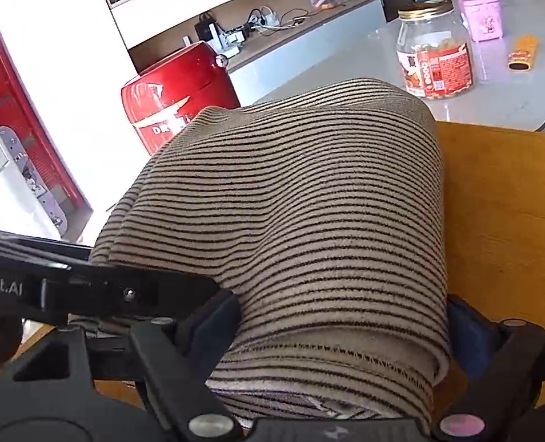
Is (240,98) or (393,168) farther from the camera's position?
(240,98)

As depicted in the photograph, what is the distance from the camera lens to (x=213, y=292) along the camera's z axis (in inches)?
5.73

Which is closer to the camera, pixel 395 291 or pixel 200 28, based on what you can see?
pixel 395 291

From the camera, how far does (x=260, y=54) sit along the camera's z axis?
2.00 meters

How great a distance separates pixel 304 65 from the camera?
216.3cm

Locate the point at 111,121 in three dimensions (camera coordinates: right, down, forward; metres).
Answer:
(-0.702, -0.412, 1.704)

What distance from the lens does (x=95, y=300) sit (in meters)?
0.14

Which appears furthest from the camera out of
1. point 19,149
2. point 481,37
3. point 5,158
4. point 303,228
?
point 19,149

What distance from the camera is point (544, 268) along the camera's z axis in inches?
6.36

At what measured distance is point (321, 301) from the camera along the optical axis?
0.11 metres

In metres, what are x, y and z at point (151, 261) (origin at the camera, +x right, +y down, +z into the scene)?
(-0.047, 0.016, 0.162)

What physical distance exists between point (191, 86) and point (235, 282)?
759 mm

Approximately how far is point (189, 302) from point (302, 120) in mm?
92

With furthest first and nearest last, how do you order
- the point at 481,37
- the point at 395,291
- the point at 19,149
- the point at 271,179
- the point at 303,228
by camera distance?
1. the point at 19,149
2. the point at 481,37
3. the point at 271,179
4. the point at 303,228
5. the point at 395,291

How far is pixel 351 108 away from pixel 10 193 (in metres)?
1.50

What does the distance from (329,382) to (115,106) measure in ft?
5.92

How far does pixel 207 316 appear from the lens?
113 mm

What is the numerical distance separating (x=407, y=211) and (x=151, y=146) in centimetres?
86.4

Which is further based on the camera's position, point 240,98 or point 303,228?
point 240,98

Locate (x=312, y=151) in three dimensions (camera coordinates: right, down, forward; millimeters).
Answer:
(15, -27, 164)

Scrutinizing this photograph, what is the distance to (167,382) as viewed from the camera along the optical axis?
0.07m

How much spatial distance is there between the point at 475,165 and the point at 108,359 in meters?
0.23

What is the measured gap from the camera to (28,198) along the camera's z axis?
140.2cm
